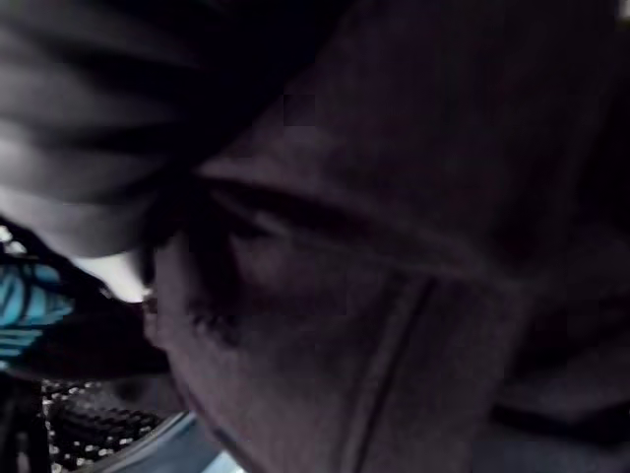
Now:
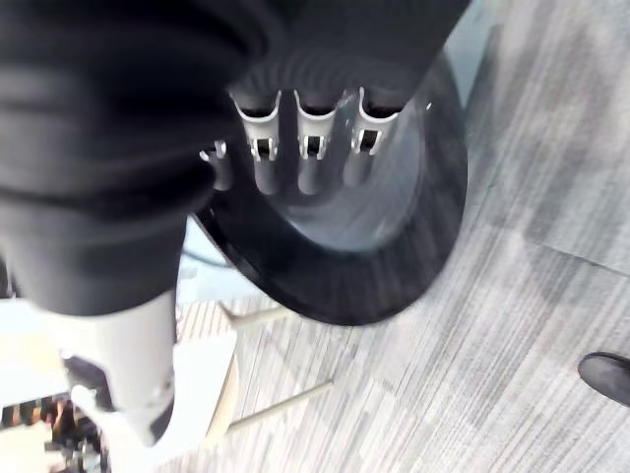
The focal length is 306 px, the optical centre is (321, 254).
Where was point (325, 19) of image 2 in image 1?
moved
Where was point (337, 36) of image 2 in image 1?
moved
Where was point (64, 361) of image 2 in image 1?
out of view
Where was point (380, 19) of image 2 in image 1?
on the gripper
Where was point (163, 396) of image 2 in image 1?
out of view
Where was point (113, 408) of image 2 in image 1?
out of view
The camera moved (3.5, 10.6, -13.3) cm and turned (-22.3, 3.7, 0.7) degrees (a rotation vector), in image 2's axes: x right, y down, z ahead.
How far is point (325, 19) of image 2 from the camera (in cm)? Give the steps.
In image 1: it moved, so can't triangulate
Depth ≈ 4.6 cm
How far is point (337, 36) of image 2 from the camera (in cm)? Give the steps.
In image 1: it moved, so can't triangulate
Depth ≈ 4.7 cm
